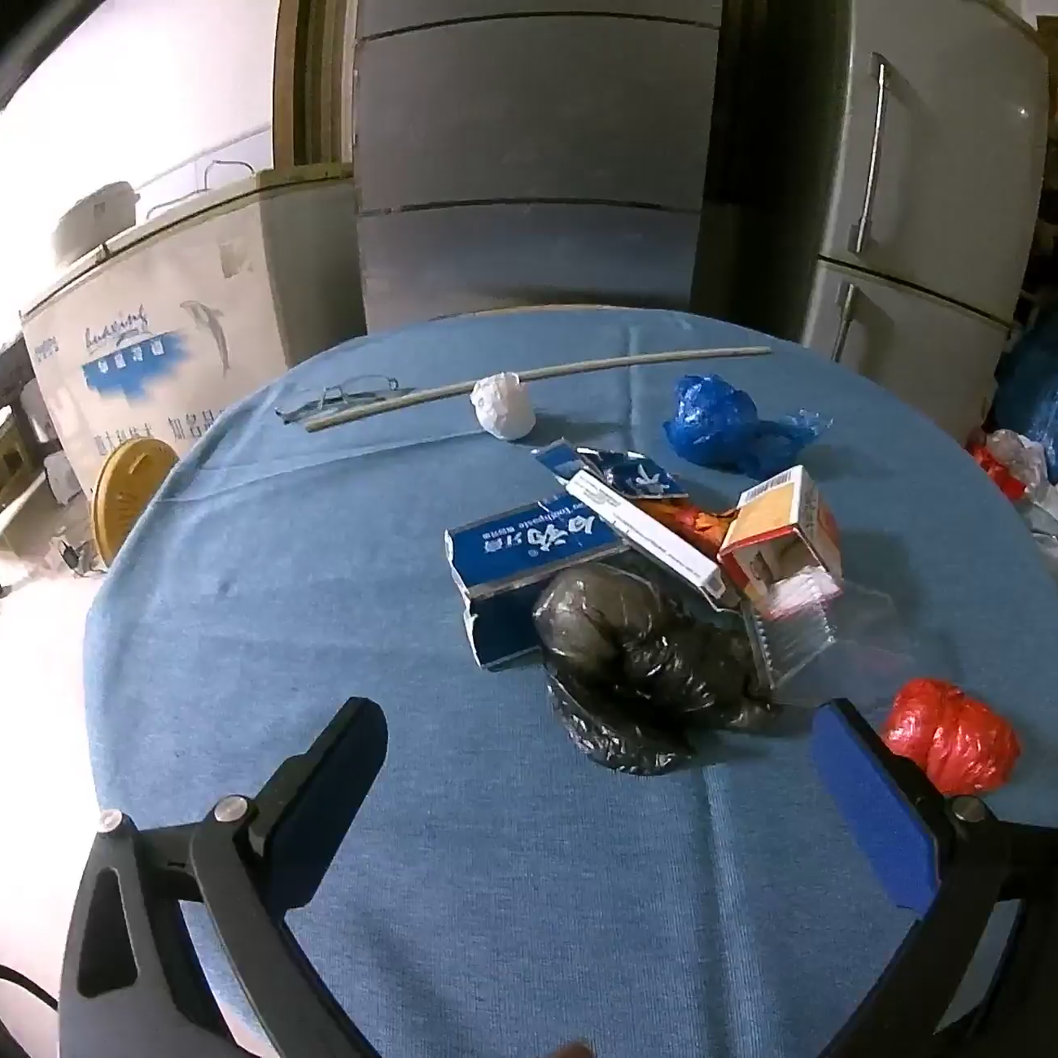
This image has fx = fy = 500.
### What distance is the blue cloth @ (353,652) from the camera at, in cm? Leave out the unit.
24.3

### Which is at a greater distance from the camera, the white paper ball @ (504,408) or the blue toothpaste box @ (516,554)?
white paper ball

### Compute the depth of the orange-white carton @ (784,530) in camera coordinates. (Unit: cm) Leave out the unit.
23.3

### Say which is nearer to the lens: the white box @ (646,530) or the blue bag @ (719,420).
white box

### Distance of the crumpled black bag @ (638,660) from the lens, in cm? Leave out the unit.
20.7

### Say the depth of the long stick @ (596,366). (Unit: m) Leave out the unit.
0.510

